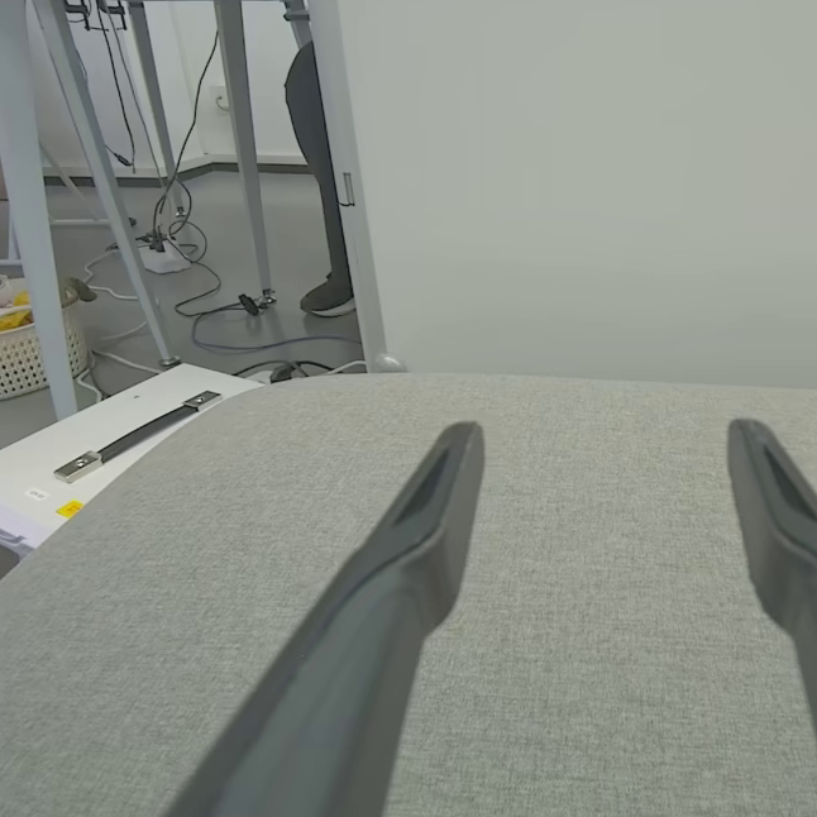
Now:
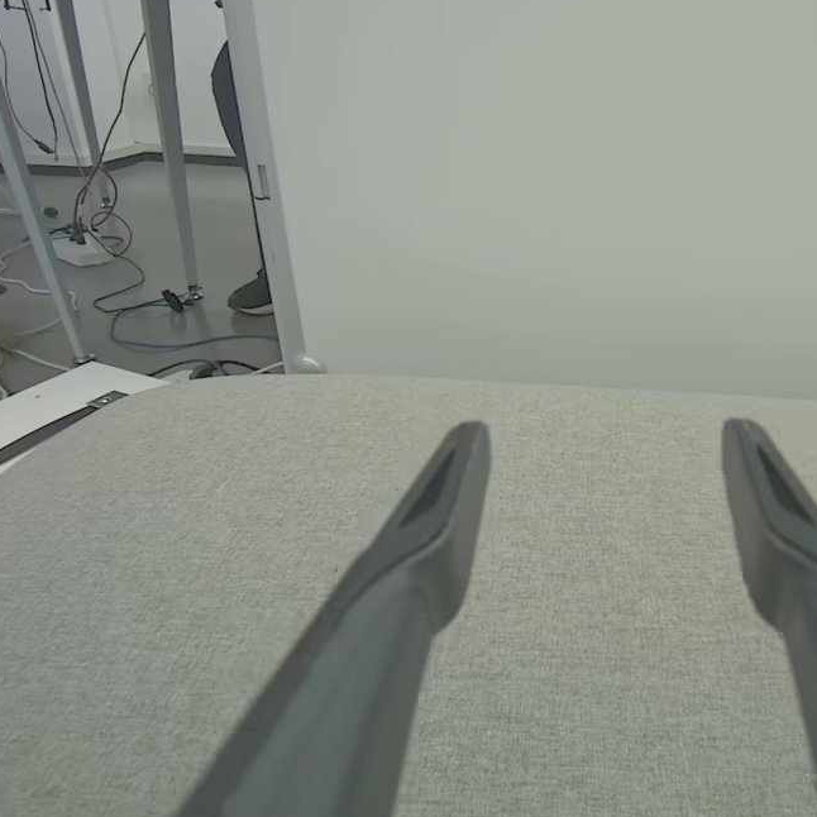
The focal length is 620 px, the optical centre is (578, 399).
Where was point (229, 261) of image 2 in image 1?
[300, 265]
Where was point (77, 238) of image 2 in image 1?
[157, 246]
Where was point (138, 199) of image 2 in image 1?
[211, 207]
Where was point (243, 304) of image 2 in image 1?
[315, 306]
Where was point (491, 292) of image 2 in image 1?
[570, 291]
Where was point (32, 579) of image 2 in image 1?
[178, 567]
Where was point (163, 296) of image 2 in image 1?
[240, 300]
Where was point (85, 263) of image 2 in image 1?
[165, 270]
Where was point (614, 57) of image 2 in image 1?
[695, 55]
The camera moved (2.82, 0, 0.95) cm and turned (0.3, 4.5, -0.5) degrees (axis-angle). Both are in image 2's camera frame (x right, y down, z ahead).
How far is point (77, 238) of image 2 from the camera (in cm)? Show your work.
Match in image 1: (157, 246)
Lens distortion: too large to triangulate
Estimated depth ≈ 167.5 cm
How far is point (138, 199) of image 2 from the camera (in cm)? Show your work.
Match in image 1: (211, 207)
Lens distortion: too large to triangulate
Estimated depth ≈ 213.3 cm
